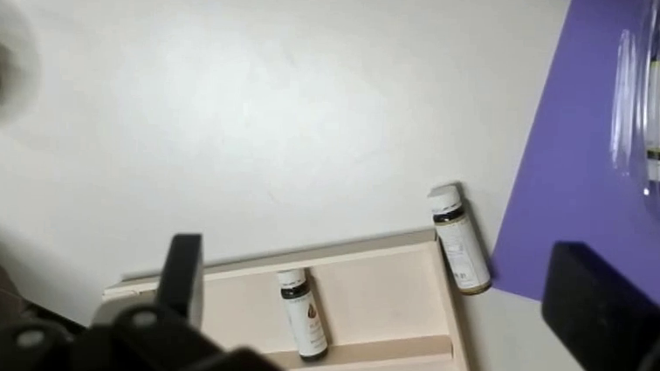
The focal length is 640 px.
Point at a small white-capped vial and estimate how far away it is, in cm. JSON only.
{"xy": [462, 249], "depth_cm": 45.4}
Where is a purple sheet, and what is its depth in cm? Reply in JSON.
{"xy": [574, 203], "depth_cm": 44.3}
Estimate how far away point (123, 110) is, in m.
0.529
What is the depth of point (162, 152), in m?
0.529
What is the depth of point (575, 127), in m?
0.430
